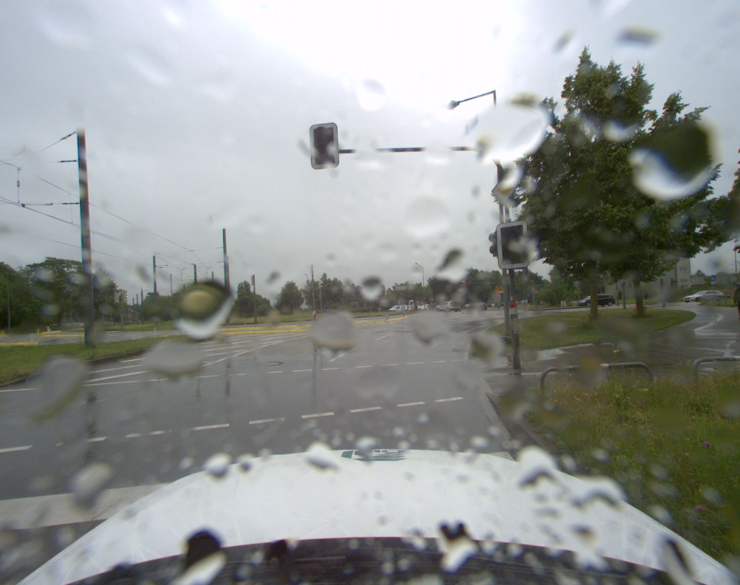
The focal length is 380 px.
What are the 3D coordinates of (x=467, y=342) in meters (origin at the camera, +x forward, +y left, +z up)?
(14.27, -3.64, -1.87)

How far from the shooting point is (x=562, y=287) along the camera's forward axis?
218 ft

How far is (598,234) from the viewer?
16649 mm

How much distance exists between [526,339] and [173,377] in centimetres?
1127

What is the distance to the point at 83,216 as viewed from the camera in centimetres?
1459

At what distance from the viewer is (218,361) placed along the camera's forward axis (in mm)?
10533

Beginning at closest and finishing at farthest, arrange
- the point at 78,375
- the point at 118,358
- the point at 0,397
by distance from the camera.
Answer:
the point at 0,397 < the point at 78,375 < the point at 118,358

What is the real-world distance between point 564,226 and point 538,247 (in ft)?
9.12

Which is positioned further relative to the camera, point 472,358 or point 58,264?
point 58,264

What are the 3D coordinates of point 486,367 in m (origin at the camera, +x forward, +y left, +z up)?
(8.69, -2.65, -1.70)

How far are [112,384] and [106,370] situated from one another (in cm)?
218

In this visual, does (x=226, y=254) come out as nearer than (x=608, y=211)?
No

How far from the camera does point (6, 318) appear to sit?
5855cm

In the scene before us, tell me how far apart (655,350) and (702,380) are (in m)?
5.15

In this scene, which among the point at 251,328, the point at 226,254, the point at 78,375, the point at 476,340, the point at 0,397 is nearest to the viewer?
the point at 0,397

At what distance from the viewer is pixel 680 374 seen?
550 centimetres

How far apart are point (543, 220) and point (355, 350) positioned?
934 cm

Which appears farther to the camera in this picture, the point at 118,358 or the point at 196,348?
the point at 196,348

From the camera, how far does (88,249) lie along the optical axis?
573 inches

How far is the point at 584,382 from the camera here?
16.5ft

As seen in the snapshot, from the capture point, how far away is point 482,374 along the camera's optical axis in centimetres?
816

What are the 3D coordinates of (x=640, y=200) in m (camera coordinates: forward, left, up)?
(15.06, -10.46, 3.47)

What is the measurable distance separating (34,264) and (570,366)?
3630 inches
